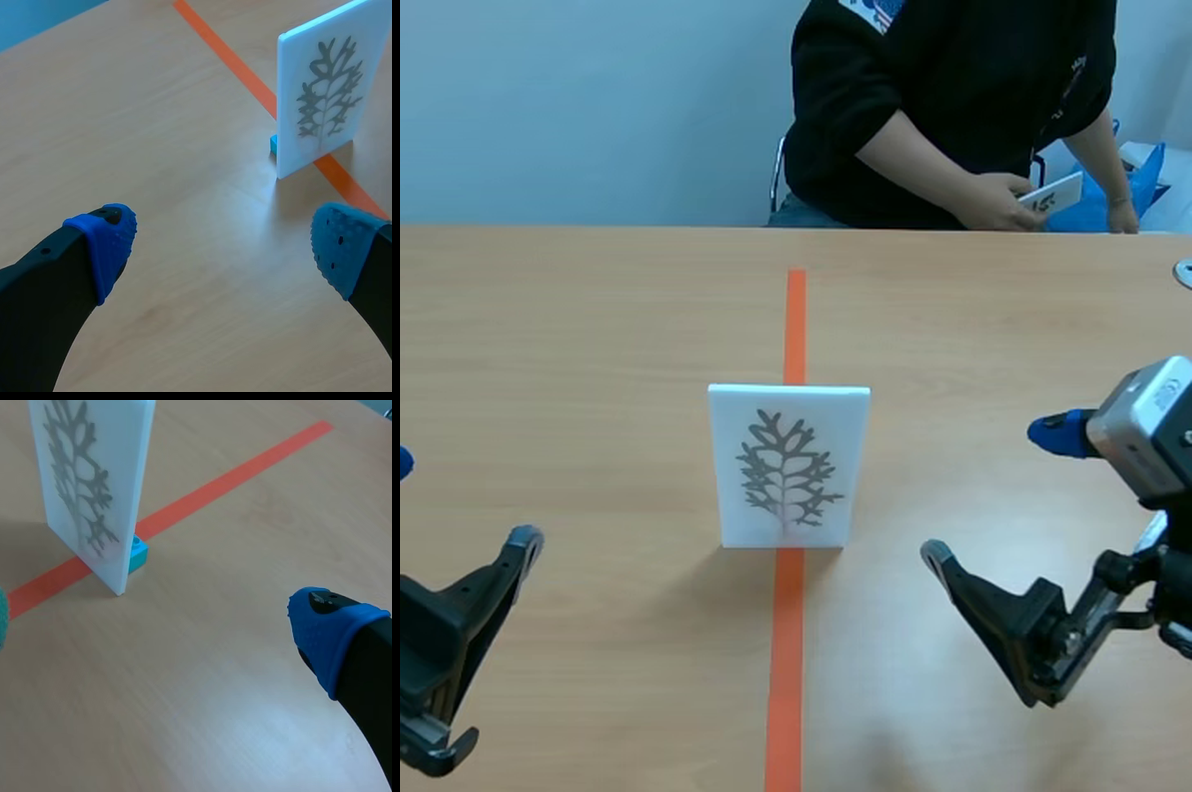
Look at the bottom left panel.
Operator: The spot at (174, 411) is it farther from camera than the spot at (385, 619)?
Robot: Yep
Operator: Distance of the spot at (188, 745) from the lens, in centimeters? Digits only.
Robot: 21.1
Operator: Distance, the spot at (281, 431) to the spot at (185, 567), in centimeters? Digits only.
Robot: 25.1
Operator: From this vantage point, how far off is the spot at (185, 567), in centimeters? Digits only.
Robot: 28.3
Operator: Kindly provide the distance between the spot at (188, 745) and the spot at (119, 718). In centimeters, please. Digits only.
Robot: 4.5
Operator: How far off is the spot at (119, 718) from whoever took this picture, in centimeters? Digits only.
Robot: 21.2
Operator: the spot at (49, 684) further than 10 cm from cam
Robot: Yep
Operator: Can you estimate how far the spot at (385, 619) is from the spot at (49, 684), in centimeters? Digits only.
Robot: 19.6
